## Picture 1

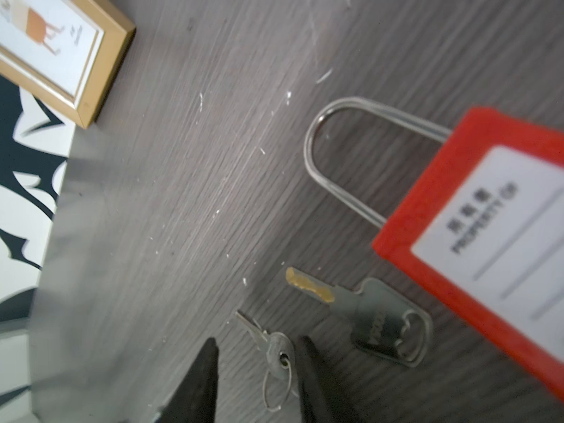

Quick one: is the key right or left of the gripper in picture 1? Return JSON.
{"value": "right"}
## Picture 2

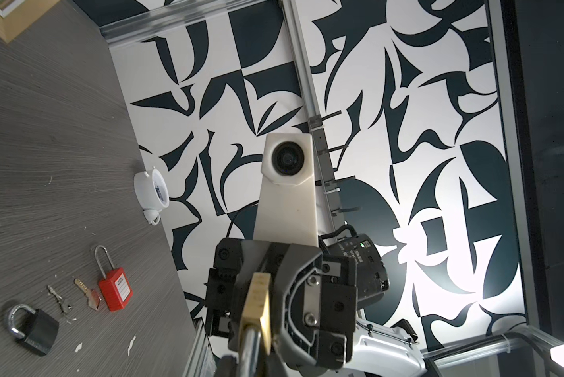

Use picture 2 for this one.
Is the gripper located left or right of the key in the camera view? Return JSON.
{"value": "right"}
